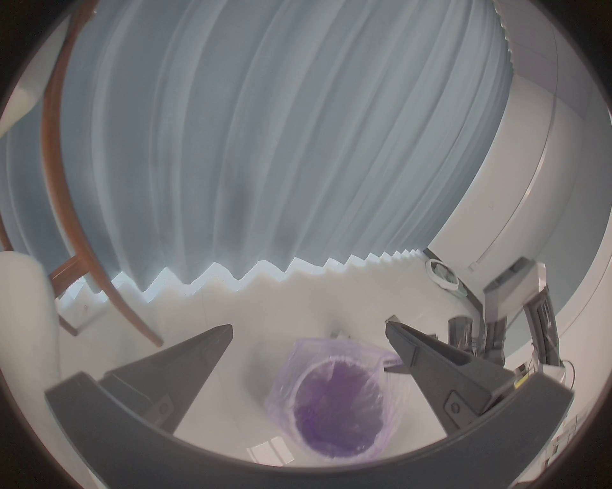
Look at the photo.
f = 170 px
Comparing point [242, 148] and point [390, 248], the more distant object is point [390, 248].
The range from the camera to point [297, 271] is 856 mm.
Of point [286, 272] and point [199, 167], the one sitting further away is point [286, 272].
From where the picture was taken, point [221, 287] is about 613 mm away.
Seen from the camera, point [363, 386] lies at a depth of 301 mm.
A string stretched from point [390, 248] to point [286, 272] would measure 894 mm.
